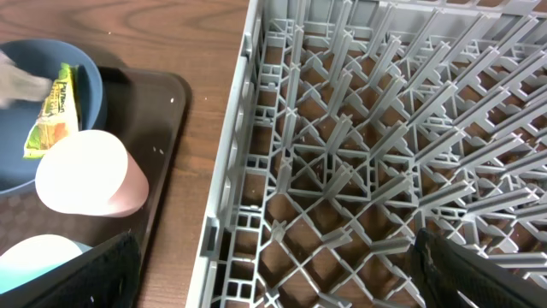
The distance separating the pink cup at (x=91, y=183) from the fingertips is 0.207 m.
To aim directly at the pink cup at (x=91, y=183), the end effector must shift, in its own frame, down.
